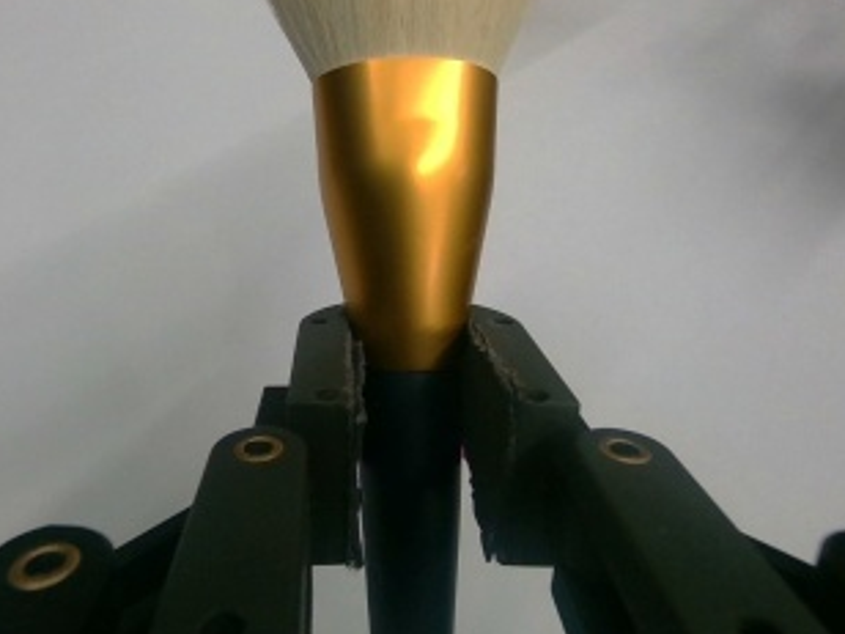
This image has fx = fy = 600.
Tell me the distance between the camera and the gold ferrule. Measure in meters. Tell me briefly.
Roughly 0.076m from the viewpoint.
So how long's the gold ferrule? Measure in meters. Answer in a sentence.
I'd put the gold ferrule at 0.041m.
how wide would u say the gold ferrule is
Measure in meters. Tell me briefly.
0.021m, roughly.
